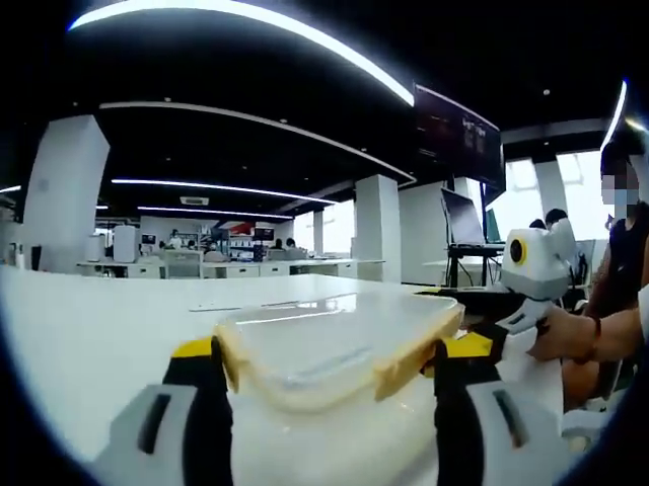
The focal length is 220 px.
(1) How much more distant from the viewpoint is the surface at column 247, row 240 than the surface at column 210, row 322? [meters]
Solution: 5.04 metres
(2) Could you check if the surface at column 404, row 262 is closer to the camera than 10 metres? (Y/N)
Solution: Y
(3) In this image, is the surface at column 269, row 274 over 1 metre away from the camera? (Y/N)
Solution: Y
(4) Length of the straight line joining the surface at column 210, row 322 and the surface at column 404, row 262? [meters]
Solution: 4.91 metres
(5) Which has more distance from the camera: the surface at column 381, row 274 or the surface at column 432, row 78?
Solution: The surface at column 381, row 274
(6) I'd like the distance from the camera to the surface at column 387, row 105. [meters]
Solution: 2.60 metres
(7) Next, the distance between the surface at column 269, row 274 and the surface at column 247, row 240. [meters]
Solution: 3.26 metres
